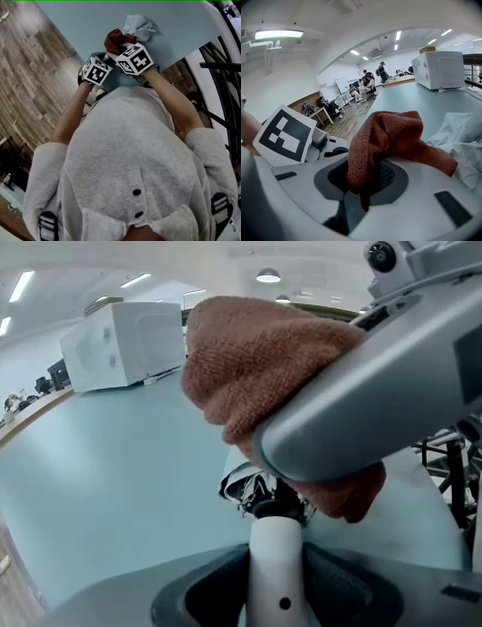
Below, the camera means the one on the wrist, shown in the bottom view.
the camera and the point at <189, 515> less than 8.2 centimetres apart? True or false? False.
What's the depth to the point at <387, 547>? Approx. 7.8 centimetres.
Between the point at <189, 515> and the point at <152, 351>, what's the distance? Approx. 58.0 centimetres.
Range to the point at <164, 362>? Approx. 58.8 centimetres.
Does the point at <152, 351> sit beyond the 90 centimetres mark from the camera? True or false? False.
